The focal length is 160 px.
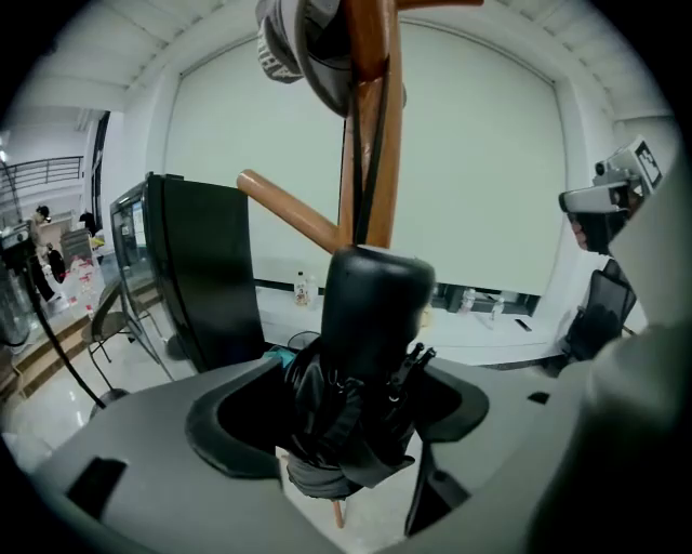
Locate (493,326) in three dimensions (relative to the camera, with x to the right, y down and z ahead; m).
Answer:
(0.967, 0.327, 0.828)

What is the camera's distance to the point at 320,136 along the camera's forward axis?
0.765 m

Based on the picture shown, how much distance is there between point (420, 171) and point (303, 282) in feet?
3.108

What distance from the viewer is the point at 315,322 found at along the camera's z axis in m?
0.895

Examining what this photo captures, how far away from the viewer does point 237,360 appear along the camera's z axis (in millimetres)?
547

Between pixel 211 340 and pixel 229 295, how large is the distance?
0.550ft

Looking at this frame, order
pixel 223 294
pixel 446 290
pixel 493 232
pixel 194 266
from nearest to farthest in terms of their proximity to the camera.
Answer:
pixel 194 266, pixel 223 294, pixel 493 232, pixel 446 290

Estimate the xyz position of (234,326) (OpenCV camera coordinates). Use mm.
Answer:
(-427, 191, 540)

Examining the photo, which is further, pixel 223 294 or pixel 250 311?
pixel 250 311

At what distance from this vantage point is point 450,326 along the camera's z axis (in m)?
0.896

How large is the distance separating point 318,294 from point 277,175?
2.717ft

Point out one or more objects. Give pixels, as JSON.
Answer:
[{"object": "black folded umbrella", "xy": [361, 357]}]

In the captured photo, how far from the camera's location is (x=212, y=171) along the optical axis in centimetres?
88.7

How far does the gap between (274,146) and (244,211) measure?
608 mm

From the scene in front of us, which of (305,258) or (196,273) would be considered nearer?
(196,273)

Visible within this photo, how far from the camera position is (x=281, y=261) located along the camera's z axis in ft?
3.518

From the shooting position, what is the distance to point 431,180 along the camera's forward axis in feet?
2.553

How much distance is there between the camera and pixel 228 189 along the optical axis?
1.453ft
